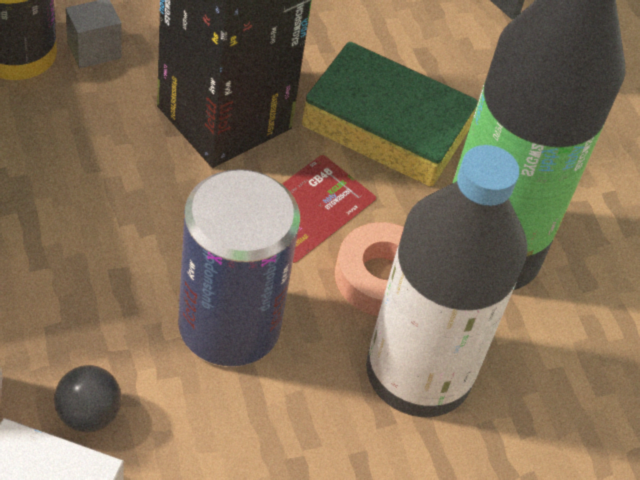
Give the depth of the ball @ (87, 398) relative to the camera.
About 29.3 inches.

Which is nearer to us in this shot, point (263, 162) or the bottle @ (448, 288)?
The bottle @ (448, 288).

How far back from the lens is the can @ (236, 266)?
About 28.4 inches.

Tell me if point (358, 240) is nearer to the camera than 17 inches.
No.

